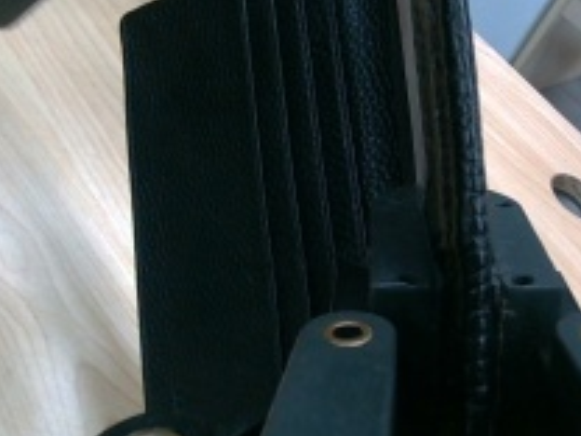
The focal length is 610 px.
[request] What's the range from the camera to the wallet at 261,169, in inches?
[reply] approx. 6.7 in
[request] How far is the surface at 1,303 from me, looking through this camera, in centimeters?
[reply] approx. 28.4 cm
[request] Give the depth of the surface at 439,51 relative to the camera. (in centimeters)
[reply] approx. 7.8 cm
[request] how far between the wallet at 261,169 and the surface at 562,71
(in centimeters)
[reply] approx. 180.8 cm
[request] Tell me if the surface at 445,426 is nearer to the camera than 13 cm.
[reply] yes
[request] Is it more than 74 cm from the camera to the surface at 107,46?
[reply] no
